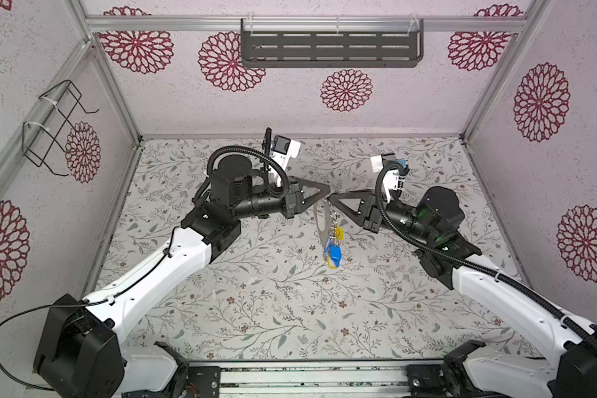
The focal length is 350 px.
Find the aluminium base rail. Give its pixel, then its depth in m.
(435, 387), 0.747 m
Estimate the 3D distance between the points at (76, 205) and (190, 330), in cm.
45.8
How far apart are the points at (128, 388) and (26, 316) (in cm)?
22.2
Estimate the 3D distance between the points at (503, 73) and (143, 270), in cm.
111.1
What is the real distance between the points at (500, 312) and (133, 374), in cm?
55.7
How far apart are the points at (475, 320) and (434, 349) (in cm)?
13.1
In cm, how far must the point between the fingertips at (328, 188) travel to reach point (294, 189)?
9.6
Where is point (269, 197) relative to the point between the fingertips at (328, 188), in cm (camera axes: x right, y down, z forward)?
-11.2, 1.3, -5.5
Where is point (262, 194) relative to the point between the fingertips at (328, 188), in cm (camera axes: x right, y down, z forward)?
-12.4, 0.8, -5.6
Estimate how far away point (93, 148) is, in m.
1.02
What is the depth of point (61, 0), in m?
0.87
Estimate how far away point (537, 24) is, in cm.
93.4
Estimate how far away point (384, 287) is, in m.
0.90
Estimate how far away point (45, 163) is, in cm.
74.5
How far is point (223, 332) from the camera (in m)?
0.83
